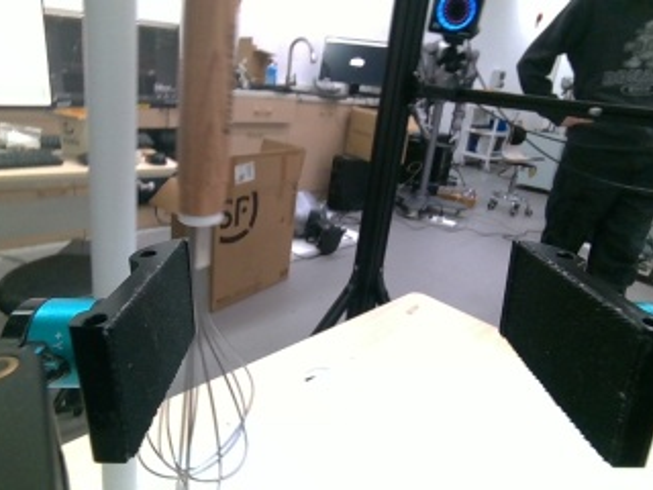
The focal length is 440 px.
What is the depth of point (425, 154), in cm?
379.6
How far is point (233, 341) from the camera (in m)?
1.72
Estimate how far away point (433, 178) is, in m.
4.21
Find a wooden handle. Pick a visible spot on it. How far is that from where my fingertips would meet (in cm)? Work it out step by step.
Where the fingertips would meet: at (344, 273), depth: about 11.4 cm
Wooden handle: at (221, 25), depth: about 16.3 cm
Forward = object depth - fingertip depth = 16.3 - 11.4 = 4.9 cm
Right of the fingertips: about -4.1 cm
Down from the fingertips: about -8.8 cm
Distance = sqrt(forward^2 + right^2 + down^2) = sqrt(4.9^2 + (-4.1)^2 + (-8.8)^2) = 10.9 cm
